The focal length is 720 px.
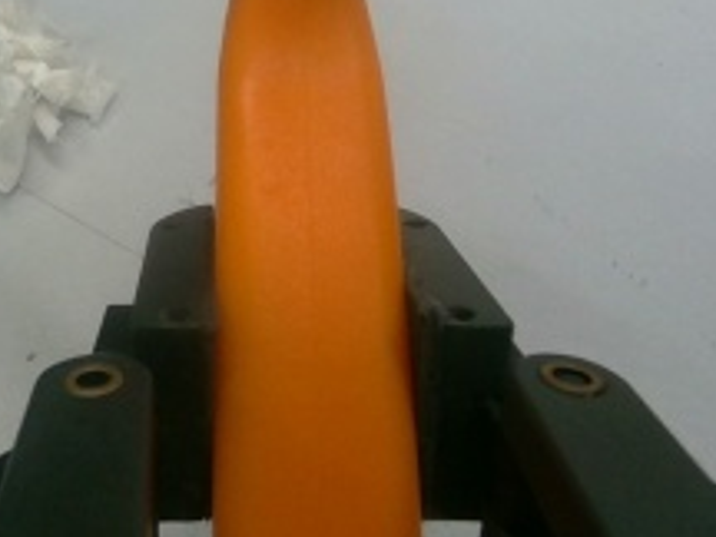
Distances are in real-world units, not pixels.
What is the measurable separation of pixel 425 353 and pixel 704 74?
23.8 cm

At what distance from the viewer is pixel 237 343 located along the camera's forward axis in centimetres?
8.2

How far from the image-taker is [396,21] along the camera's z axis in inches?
12.24

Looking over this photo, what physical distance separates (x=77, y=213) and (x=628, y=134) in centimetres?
18.9

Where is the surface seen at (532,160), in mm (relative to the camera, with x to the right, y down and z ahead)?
(56, -36, 251)

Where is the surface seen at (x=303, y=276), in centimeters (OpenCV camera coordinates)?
(-0.7, 0.1, 8.5)

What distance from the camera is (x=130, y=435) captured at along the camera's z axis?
62 mm

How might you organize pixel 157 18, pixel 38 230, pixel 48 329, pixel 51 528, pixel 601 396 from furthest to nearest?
pixel 157 18, pixel 38 230, pixel 48 329, pixel 601 396, pixel 51 528

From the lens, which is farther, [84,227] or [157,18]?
[157,18]

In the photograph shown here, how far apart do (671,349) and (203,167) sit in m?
0.155

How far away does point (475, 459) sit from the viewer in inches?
3.29

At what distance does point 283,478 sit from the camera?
7.7 centimetres

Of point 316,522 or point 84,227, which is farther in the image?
point 84,227

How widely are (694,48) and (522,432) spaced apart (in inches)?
10.13

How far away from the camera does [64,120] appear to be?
0.277 m

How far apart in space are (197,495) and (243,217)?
3.3 centimetres

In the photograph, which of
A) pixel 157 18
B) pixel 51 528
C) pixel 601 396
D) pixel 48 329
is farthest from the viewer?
pixel 157 18

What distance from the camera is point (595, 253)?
0.225m

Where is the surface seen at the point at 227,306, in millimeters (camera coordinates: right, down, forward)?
(-16, 4, 84)

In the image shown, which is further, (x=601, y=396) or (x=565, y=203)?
(x=565, y=203)

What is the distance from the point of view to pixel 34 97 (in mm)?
270

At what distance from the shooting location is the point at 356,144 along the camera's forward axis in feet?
0.304

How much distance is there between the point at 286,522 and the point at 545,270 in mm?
159
